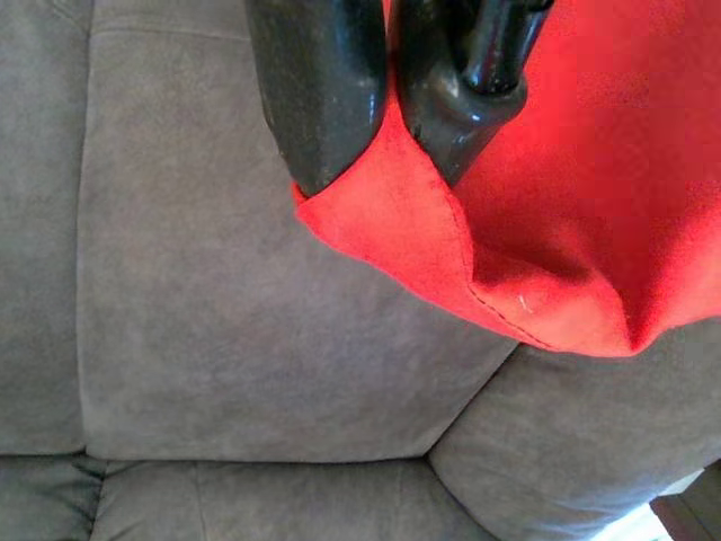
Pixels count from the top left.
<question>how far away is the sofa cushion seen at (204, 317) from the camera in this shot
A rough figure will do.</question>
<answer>approx. 415 millimeters</answer>
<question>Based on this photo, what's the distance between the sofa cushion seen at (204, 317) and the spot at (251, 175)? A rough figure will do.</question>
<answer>approx. 147 millimeters</answer>
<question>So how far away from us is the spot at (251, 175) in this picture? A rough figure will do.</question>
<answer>approx. 351 millimeters</answer>
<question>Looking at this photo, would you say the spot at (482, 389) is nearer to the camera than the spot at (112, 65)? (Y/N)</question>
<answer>N</answer>
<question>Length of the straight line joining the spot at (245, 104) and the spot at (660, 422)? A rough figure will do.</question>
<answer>approx. 508 millimeters</answer>
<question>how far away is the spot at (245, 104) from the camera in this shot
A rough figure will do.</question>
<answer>approx. 336 millimeters</answer>
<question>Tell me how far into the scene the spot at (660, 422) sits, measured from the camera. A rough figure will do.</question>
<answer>approx. 463 millimeters</answer>
